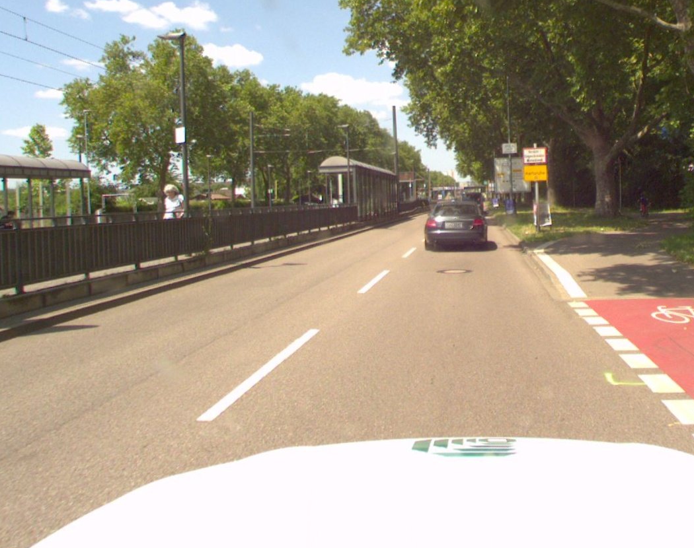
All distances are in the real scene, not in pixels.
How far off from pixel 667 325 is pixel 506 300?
2914 mm

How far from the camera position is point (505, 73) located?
3176 centimetres

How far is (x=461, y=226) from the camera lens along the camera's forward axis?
56.4ft

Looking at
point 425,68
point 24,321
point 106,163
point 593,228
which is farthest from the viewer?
point 106,163

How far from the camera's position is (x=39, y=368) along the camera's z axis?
6572mm

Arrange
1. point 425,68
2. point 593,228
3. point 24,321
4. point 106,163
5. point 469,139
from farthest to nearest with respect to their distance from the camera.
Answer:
point 469,139 → point 106,163 → point 425,68 → point 593,228 → point 24,321

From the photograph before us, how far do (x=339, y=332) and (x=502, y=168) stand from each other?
5306cm

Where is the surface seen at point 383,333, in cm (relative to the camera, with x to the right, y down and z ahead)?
(46, 65, 743)

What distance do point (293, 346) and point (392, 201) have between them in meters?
38.7

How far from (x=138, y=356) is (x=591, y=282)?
7302mm

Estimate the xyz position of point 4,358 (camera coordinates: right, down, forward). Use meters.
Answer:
(-3.24, 0.77, 7.04)

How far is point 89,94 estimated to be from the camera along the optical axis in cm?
6197

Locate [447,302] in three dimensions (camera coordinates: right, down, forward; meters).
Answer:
(1.52, 0.42, 9.44)

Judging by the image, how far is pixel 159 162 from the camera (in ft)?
198

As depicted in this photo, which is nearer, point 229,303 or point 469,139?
point 229,303

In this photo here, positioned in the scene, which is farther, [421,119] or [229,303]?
[421,119]

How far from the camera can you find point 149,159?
60243mm

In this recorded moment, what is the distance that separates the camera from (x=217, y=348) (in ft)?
23.2

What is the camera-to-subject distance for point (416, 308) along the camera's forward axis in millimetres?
8962

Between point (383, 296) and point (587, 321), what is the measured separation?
3.56 metres

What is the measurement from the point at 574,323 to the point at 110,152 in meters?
62.6

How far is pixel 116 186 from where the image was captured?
6806cm

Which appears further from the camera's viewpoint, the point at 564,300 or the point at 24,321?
the point at 564,300
